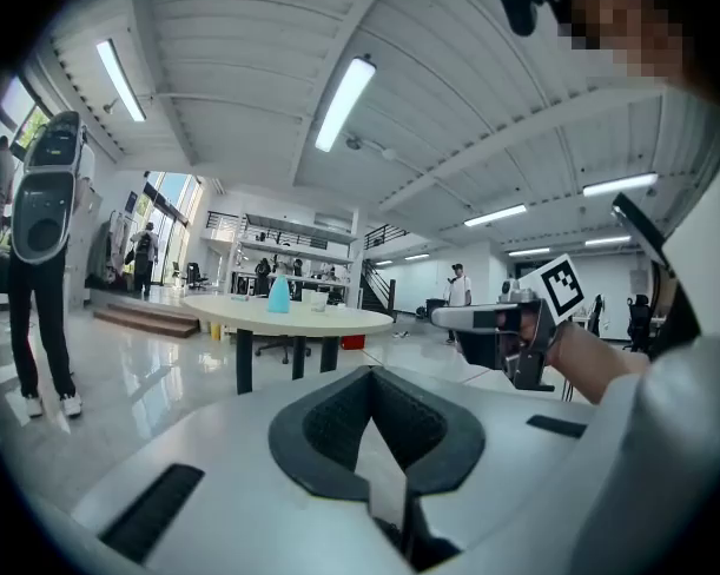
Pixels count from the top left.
Q1. Estimate the camera's range to the spot at pixel (441,352).
A1. Roughly 282 cm from the viewpoint.

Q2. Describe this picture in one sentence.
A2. A fisheye view from a gripper shows a bright, white-ceilinged workspace with a pale table, shelves, several people and another gripper device held in someone's hand.

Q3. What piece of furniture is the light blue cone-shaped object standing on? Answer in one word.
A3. Table

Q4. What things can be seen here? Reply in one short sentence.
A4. There are black gripper jaws, a table, a blue cone-shaped object, shelves, stairs, ceiling lights, chairs and people.

